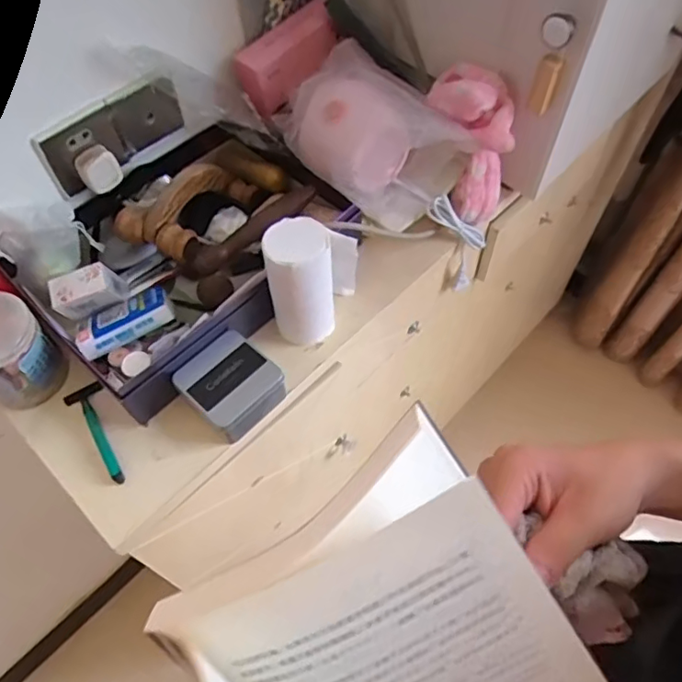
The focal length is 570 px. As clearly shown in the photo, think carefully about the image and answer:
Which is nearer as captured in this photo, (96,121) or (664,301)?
(96,121)

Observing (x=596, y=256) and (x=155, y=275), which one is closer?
(x=155, y=275)

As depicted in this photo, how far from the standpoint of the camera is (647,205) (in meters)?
1.33

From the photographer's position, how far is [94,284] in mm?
622

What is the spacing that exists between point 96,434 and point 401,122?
468 mm

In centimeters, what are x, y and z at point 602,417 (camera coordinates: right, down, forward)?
(83.3, 24.4, 181.3)

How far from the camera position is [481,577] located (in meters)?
0.21

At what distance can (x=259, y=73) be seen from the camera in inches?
27.94

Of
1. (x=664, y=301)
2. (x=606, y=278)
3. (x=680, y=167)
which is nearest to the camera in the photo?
(x=680, y=167)

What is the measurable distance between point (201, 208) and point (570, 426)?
144.3 cm

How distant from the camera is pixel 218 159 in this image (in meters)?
0.74

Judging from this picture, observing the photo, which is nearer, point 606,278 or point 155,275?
point 155,275

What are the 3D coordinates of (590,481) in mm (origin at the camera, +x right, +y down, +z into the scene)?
(134, 75, 306)

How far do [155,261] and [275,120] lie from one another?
24.4cm

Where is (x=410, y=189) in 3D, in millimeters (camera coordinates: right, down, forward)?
(89, -194, 731)

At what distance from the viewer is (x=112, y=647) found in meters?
1.48

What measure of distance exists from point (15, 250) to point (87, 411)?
0.21m

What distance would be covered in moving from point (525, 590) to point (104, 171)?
630mm

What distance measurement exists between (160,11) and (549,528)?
2.302 feet

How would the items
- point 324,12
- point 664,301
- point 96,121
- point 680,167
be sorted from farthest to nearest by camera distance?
point 664,301 > point 680,167 > point 324,12 > point 96,121

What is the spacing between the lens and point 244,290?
604mm

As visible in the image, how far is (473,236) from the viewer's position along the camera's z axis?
2.386ft

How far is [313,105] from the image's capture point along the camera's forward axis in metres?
0.65
